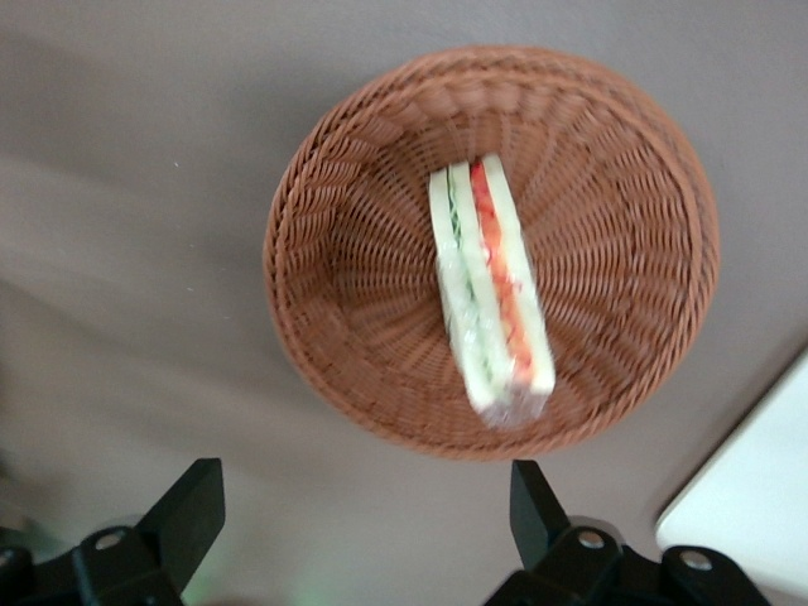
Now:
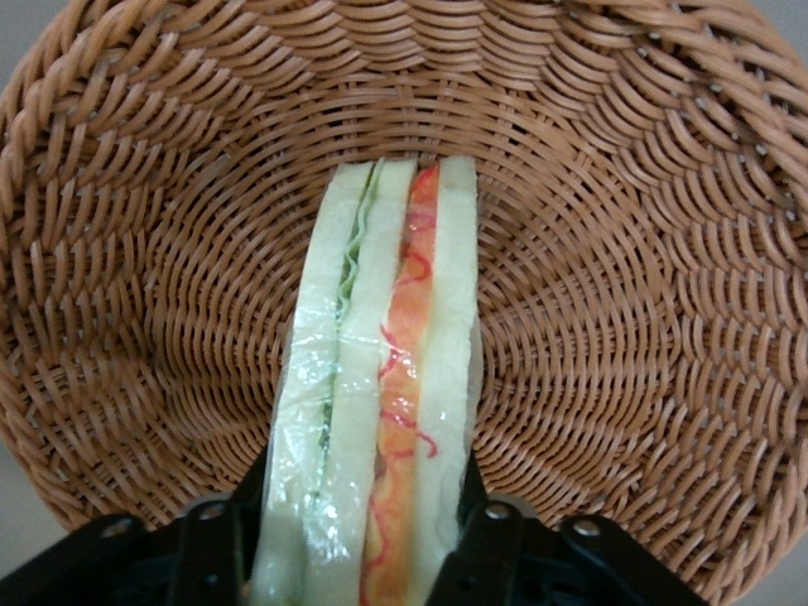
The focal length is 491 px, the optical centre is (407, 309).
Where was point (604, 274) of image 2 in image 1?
[578, 195]
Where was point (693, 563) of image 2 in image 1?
[660, 336]
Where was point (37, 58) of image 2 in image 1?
[295, 166]
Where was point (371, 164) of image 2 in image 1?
[446, 169]
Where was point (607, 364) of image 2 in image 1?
[593, 242]
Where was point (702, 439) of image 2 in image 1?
[653, 270]
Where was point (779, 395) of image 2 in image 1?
[678, 234]
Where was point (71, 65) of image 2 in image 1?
[311, 165]
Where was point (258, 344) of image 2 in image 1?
[397, 280]
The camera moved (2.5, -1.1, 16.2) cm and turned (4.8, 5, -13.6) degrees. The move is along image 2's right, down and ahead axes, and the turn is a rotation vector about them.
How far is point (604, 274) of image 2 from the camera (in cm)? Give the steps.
Same point in image 1: (578, 195)
Lens distortion: small
With the camera's turn undone = (578, 195) rotated by (-4.8, -5, 13.6) degrees = (546, 276)
Parallax in x = 546 - 604 = -58 px
Pixels from centre = 546 - 407 = 139 px
Depth = (focal length * move right - pixels from centre * move ahead) / parallax = (491 * 2.5 - 139 * 16.2) / (-58) = (1227.5 - 2251.8) / (-58) = -1024.3 / (-58) = 17.7 cm
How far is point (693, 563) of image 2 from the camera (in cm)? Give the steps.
Same point in image 1: (660, 336)
Lens distortion: small
With the camera's turn undone = (660, 336) rotated by (-4.8, -5, 13.6) degrees = (593, 428)
Parallax in y = 428 - 563 = -135 px
Pixels from centre = 428 - 309 = 119 px
Depth = (focal length * move down - pixels from centre * move ahead) / parallax = (491 * (-1.1) - 119 * 16.2) / (-135) = (-540.1 - 1927.8) / (-135) = -2467.9 / (-135) = 18.3 cm
